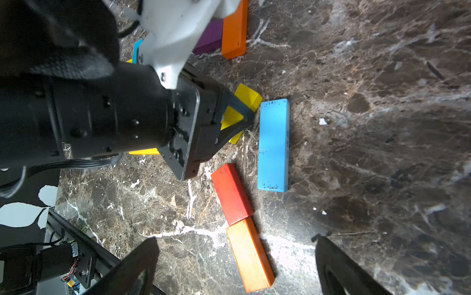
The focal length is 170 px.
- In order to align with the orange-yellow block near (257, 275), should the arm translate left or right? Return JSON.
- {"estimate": "right"}
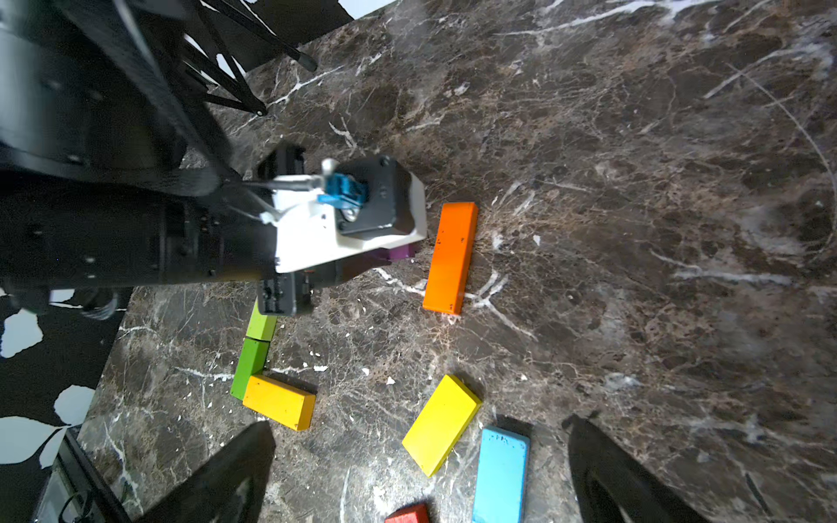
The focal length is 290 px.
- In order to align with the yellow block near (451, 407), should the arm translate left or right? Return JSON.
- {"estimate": "right"}
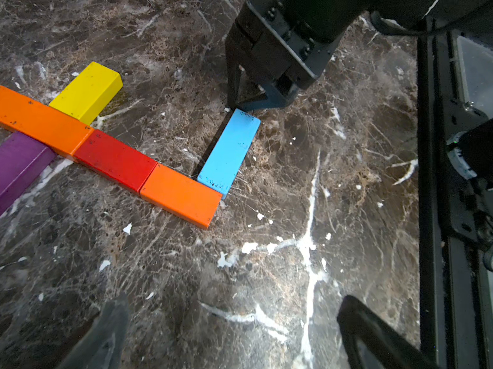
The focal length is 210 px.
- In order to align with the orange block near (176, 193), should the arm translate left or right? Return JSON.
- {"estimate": "left"}
